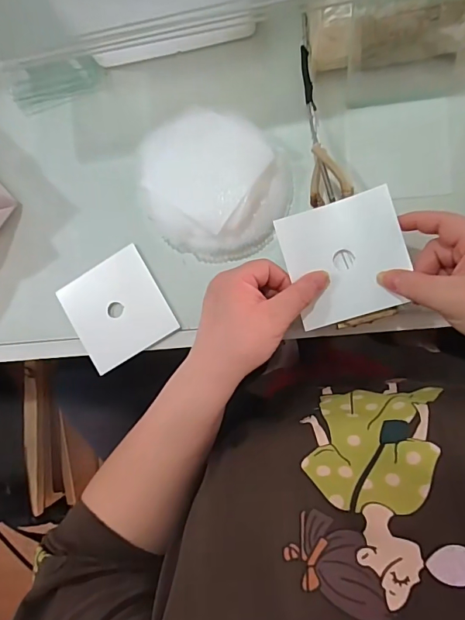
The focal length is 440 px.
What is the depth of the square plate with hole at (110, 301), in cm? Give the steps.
Opposite edges: (95, 266), (144, 350)
Actual size ≈ 9.8 cm
Apparent size = sqrt((144 - 95)^2 + (350 - 266)^2) = 97 px
Distance = focal length * actual size / apparent size = 440 * 9.8 / 97 = 44.5 cm
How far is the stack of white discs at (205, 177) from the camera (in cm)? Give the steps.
Opposite edges: (211, 110), (211, 263)
Actual size ≈ 14.2 cm
Apparent size = 263 - 110 = 153 px
Distance = focal length * actual size / apparent size = 440 * 14.2 / 153 = 40.8 cm
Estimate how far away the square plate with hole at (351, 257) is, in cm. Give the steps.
Opposite edges: (288, 273), (404, 238)
Actual size ≈ 10.0 cm
Apparent size = sqrt((404 - 288)^2 + (273 - 238)^2) = 121 px
Distance = focal length * actual size / apparent size = 440 * 10.0 / 121 = 36.4 cm
